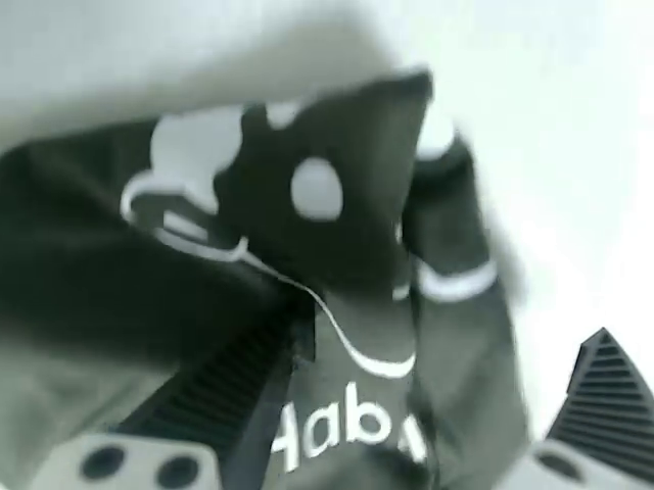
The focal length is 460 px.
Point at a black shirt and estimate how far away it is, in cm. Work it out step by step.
Pixel: (336, 214)
Endpoints: (53, 348), (496, 274)
Apparent size = sqrt((496 - 53)^2 + (348 - 274)^2) = 449 px
True size ≈ 11.0 cm
Depth = focal length * true size / apparent size = 460 * 11.0 / 449 = 11.3 cm
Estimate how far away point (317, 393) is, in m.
0.12
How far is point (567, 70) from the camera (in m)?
0.10
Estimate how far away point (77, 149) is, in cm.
10.3
